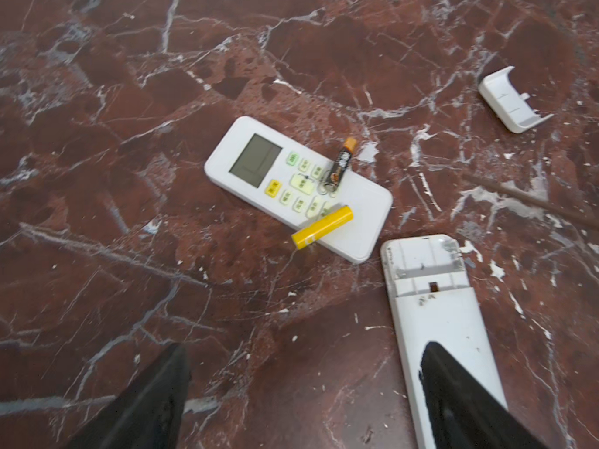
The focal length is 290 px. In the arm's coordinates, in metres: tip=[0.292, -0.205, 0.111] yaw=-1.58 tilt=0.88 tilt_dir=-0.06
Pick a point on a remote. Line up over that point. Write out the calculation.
Remote: pixel (360, 212)
Spot straight below the gripper: (294, 347)
Offset right in the picture ≈ 0.045 m
Offset up in the picture ≈ 0.079 m
Picture right, in the arm's axes = (cos(yaw), sin(yaw)) = (cos(-1.58), sin(-1.58)) = (-0.009, -1.000)
Picture up, in the arm's axes = (-sin(yaw), cos(yaw)) = (1.000, -0.009)
Move = offset right · picture right + offset up · picture up = 0.045 · (-0.009, -1.000) + 0.079 · (1.000, -0.009) = (0.079, -0.046) m
New position = tip + move = (0.292, -0.205) + (0.079, -0.046) = (0.371, -0.251) m
Distance to move = √(0.079² + (-0.046)²) = 0.091 m
Lined up before the move (within 0.02 m)? 0.091 ≥ 0.02, so no
